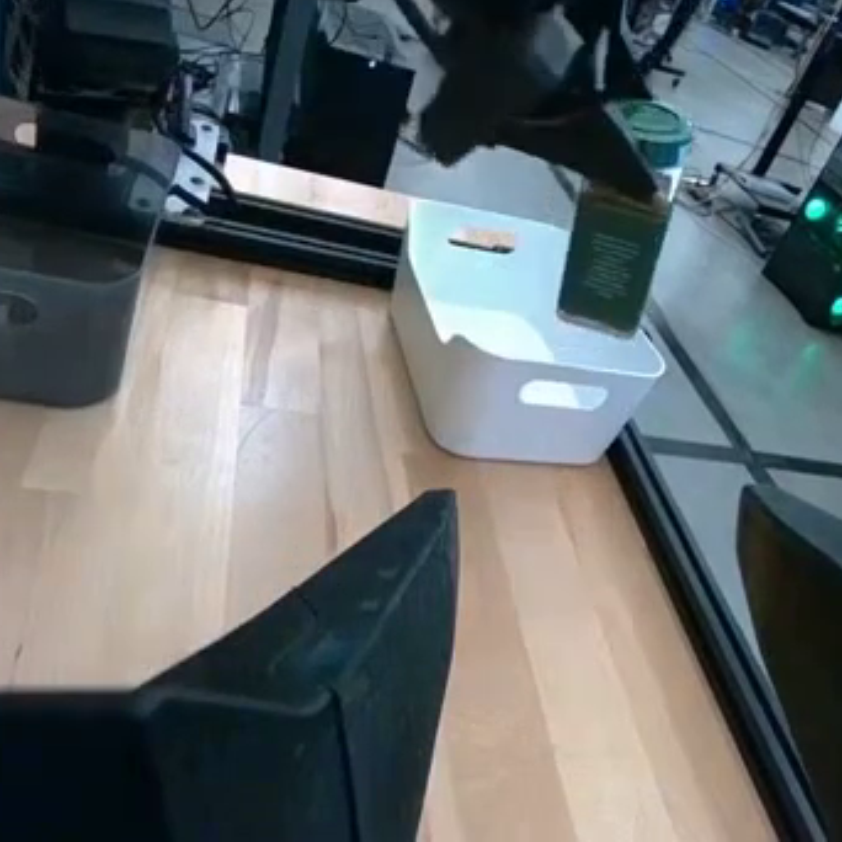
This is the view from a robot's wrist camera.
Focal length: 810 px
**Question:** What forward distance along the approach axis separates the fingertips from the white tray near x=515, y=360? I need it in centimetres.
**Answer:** 33.2

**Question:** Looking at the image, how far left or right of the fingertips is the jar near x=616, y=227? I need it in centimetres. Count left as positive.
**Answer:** -3.6

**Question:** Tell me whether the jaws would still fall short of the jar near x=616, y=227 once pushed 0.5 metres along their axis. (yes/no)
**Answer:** no

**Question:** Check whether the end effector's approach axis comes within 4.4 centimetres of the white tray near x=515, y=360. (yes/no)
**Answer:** no

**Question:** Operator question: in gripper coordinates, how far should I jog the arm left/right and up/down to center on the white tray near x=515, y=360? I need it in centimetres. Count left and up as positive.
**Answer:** (1.0, -8.0)

